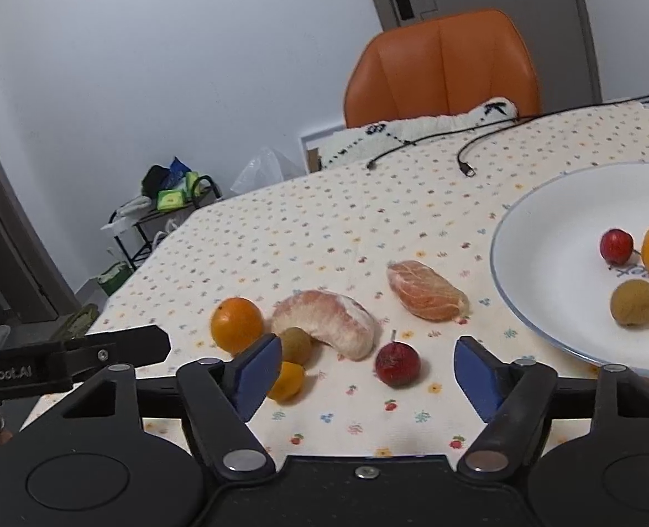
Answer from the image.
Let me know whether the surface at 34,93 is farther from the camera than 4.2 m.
Nope
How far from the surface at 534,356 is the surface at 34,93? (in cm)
274.3 cm
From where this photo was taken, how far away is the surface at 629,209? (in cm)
23.8 cm
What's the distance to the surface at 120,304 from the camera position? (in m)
0.458 m
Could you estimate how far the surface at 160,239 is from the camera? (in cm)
194.6 cm
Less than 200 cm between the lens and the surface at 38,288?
Nope
